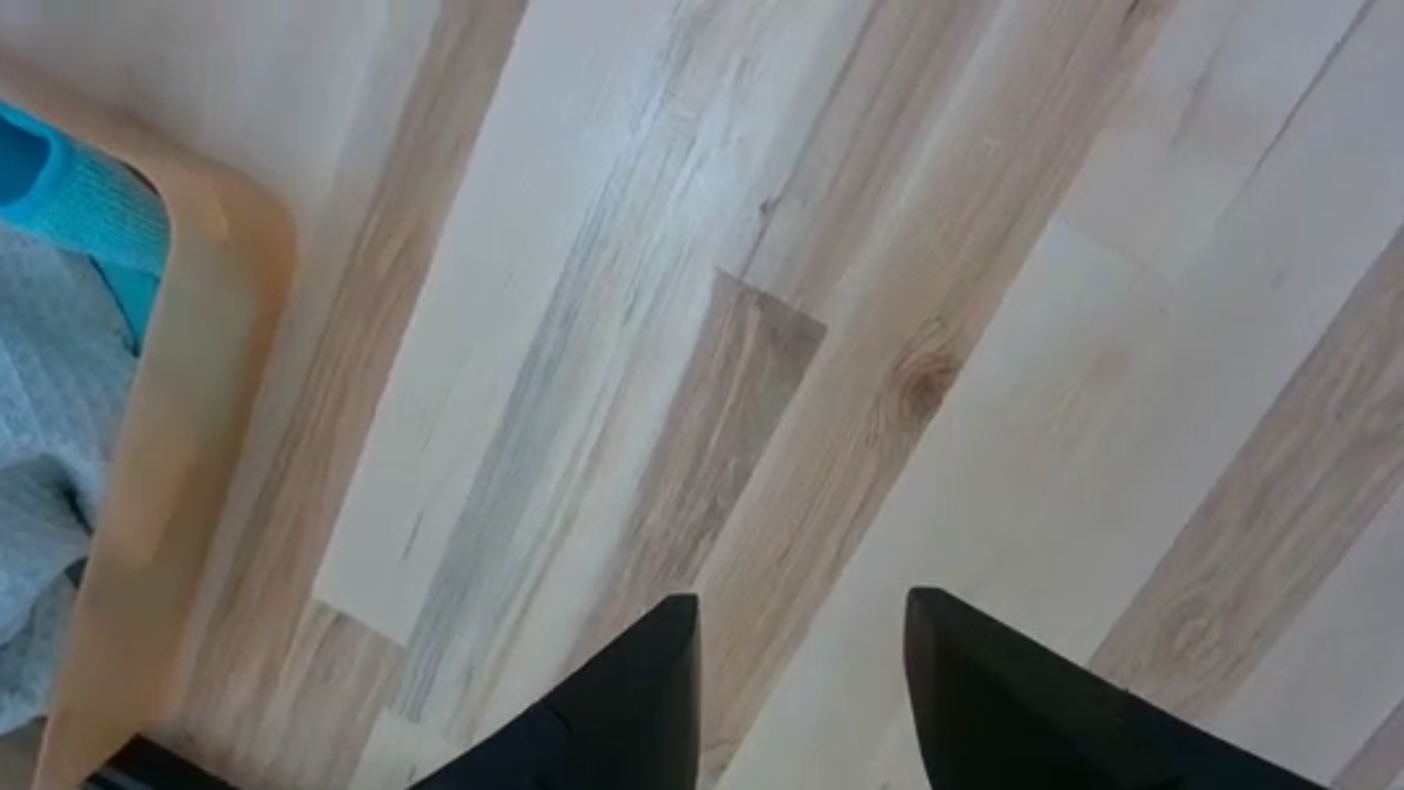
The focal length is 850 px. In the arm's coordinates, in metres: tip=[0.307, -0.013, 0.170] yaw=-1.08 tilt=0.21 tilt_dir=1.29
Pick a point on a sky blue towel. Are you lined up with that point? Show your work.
Sky blue towel: at (61, 192)
Going straight down, the gripper lands at: (832, 428)
Error right in the image ≈ -0.211 m
Error up in the image ≈ 0.073 m
Image right, in the arm's axes = (cos(yaw), sin(yaw)) = (cos(-1.08), sin(-1.08)) = (0.471, -0.882)
Image up, in the arm's axes = (-sin(yaw), cos(yaw)) = (0.882, 0.471)
Move = error right × image right + error up × image up = -0.211 × (0.471, -0.882) + 0.073 × (0.882, 0.471) = (-0.035, 0.220) m
Target = tip + move = (0.307, -0.013) + (-0.035, 0.220) = (0.272, 0.207) m
Length of the move = √((-0.035)² + 0.220²) = 0.223 m
Lined up (within 0.02 m)? 0.223 ≥ 0.02, so no
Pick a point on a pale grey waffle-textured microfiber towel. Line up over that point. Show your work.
Pale grey waffle-textured microfiber towel: at (3, 363)
Going straight down, the gripper lands at: (832, 428)
Error right in the image ≈ -0.244 m
Error up in the image ≈ 0.026 m
Image right, in the arm's axes = (cos(yaw), sin(yaw)) = (cos(-1.08), sin(-1.08)) = (0.471, -0.882)
Image up, in the arm's axes = (-sin(yaw), cos(yaw)) = (0.882, 0.471)
Move = error right × image right + error up × image up = -0.244 × (0.471, -0.882) + 0.026 × (0.882, 0.471) = (-0.092, 0.227) m
Target = tip + move = (0.307, -0.013) + (-0.092, 0.227) = (0.215, 0.214) m
Length of the move = √((-0.092)² + 0.227²) = 0.245 m
Already lined up (within 0.02 m)? 0.245 ≥ 0.02, so no
